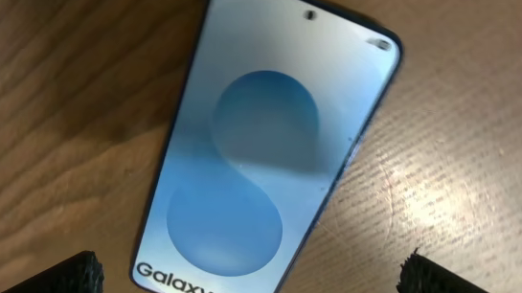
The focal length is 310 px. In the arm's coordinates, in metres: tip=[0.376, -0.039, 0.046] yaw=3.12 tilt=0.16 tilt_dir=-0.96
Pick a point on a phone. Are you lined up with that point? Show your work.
Phone: pixel (295, 63)
Where the gripper would land: (262, 201)
Error right in the image ~ 0.012 m
Error up in the image ~ 0.059 m
Image right, in the arm's axes = (cos(yaw), sin(yaw)) = (cos(3.12), sin(3.12)) = (-1.000, 0.022)
Image up, in the arm's axes = (-sin(yaw), cos(yaw)) = (-0.022, -1.000)
Move = error right * image right + error up * image up = 0.012 * (-1.000, 0.022) + 0.059 * (-0.022, -1.000) = (-0.013, -0.059) m
Goal = tip + move = (0.376, -0.039) + (-0.013, -0.059) = (0.363, -0.098) m
Length of the move = sqrt((-0.013)**2 + (-0.059)**2) = 0.060 m
Lined up (within 0.02 m)? 0.060 >= 0.02, so no
